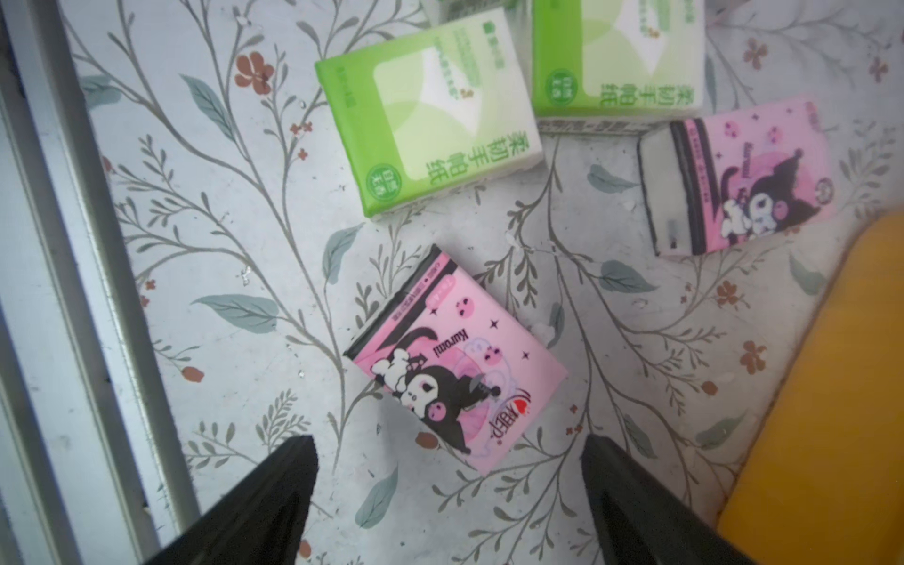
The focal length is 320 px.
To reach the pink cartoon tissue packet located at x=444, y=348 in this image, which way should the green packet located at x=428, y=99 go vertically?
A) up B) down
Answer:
B
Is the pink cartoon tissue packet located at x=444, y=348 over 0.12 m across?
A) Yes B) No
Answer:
B
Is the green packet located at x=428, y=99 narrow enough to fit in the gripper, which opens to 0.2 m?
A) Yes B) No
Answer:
A
